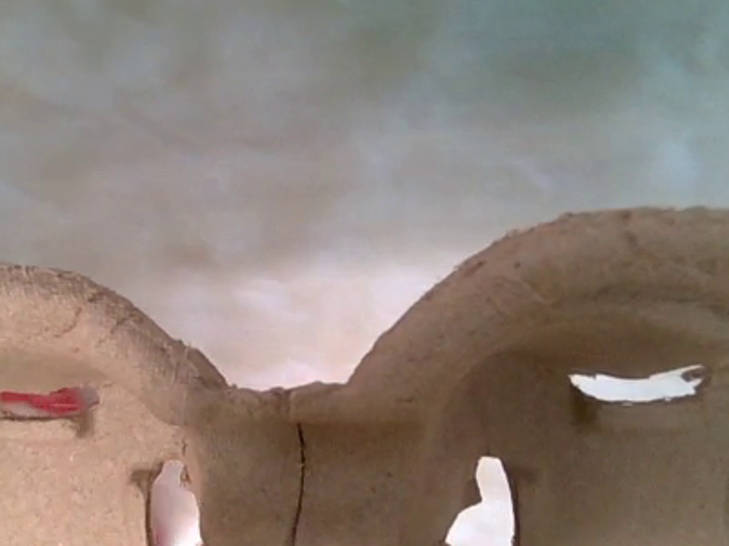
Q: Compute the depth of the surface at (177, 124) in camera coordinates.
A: 32.7 cm.
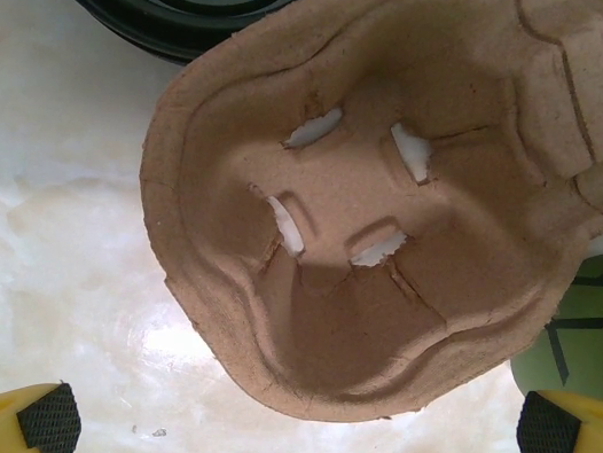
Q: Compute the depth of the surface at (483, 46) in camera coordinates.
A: 11.3 cm.
